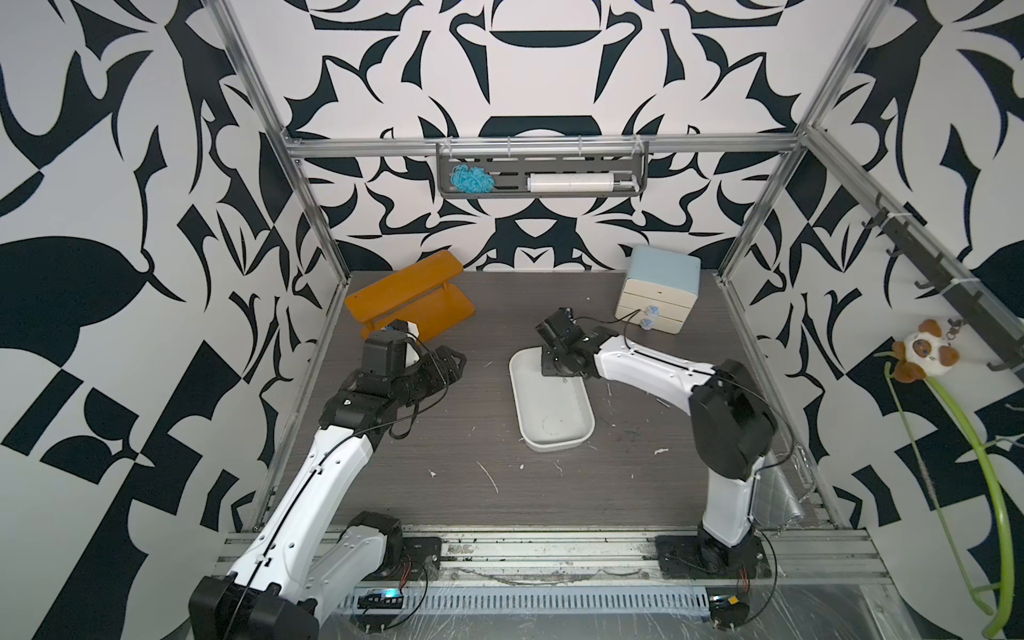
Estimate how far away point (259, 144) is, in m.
0.88
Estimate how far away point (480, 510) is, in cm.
80.9
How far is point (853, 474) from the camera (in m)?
0.81
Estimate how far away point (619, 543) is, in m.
0.78
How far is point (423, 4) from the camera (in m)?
0.74
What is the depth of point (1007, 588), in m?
0.50
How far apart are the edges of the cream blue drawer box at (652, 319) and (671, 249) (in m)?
0.20
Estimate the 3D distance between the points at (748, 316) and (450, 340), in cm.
85.8
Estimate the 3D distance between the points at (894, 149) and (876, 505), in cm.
65.3
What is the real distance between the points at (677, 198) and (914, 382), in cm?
63.1
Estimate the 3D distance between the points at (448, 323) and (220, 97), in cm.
66.5
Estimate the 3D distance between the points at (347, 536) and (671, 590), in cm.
56.6
